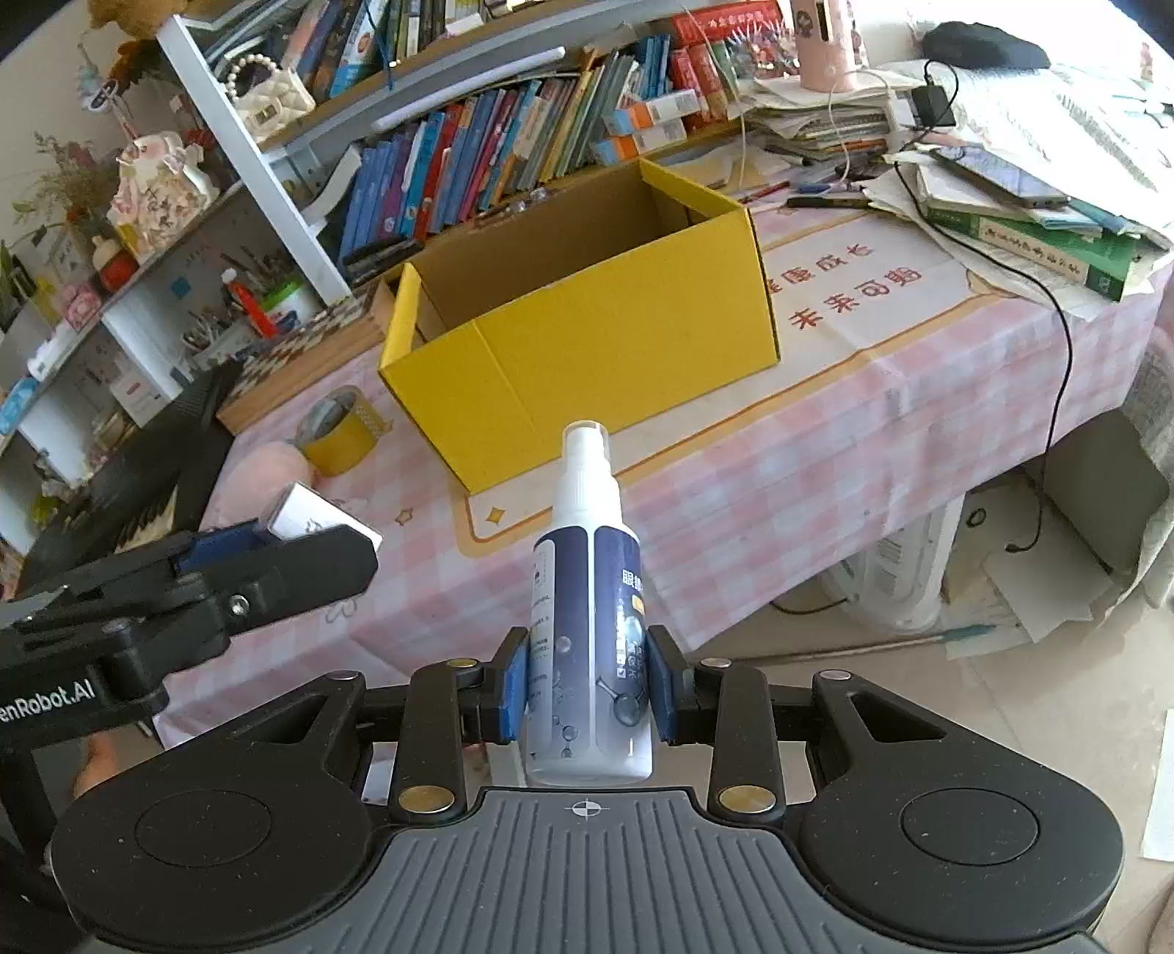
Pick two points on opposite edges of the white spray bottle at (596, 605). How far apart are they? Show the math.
Real span ≈ 2.8 cm
Endpoints: (532, 602), (644, 608)
Span in the image = √((644 - 532)² + (608 - 602)²) = 112 px
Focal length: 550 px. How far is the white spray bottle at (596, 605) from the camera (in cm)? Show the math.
Depth = focal length × real span / span in the image = 550 × 2.8 / 112 = 13.8 cm
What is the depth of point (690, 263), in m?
0.29
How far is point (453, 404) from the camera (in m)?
0.33
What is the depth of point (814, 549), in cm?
39.5
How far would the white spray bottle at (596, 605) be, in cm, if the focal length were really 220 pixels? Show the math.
Depth = focal length × real span / span in the image = 220 × 2.8 / 112 = 5.5 cm
